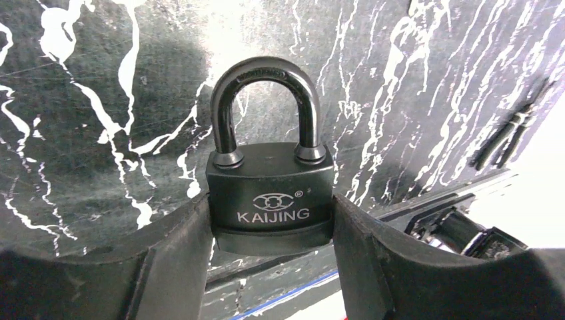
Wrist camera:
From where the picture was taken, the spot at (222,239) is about 13.2 cm away.
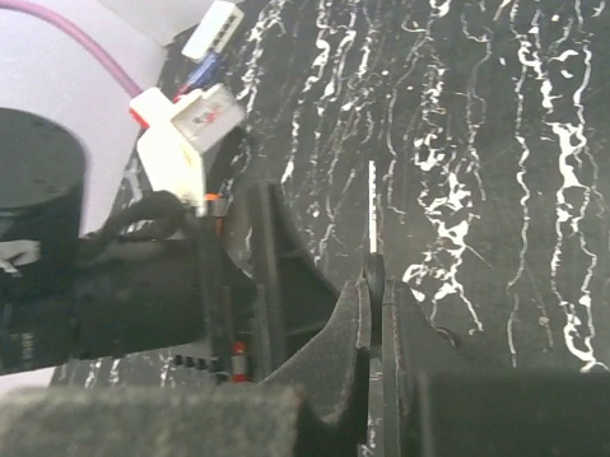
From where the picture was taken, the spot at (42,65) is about 90.8 cm away.
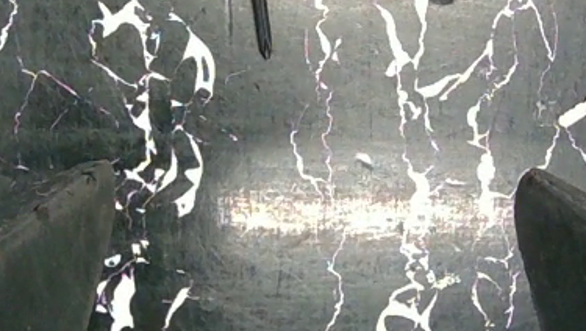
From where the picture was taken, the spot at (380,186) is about 30.8 cm away.
